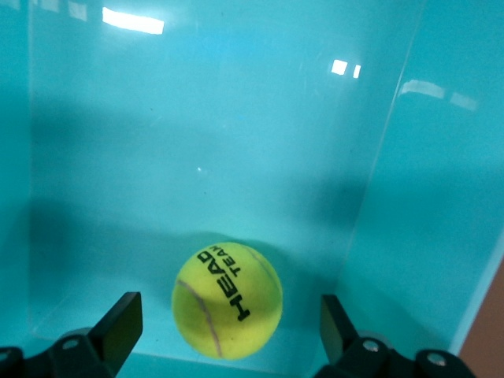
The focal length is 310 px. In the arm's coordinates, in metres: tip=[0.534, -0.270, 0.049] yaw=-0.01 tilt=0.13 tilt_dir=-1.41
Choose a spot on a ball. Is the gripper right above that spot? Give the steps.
Ball: pixel (227, 299)
Spot straight below the gripper: (233, 301)
Error right in the picture: about -0.003 m
Error up in the picture: about 0.006 m
Picture right, in the arm's axes = (cos(yaw), sin(yaw)) = (cos(-0.01), sin(-0.01)) = (1.000, -0.010)
Picture up, in the arm's axes = (-sin(yaw), cos(yaw)) = (0.010, 1.000)
Move = error right * picture right + error up * picture up = -0.003 * (1.000, -0.010) + 0.006 * (0.010, 1.000) = (-0.003, 0.006) m
New position = tip + move = (0.534, -0.270) + (-0.003, 0.006) = (0.531, -0.264) m
Length of the move = sqrt((-0.003)^2 + 0.006^2) = 0.007 m
Lined up (within 0.02 m)? 0.007 < 0.02, so yes
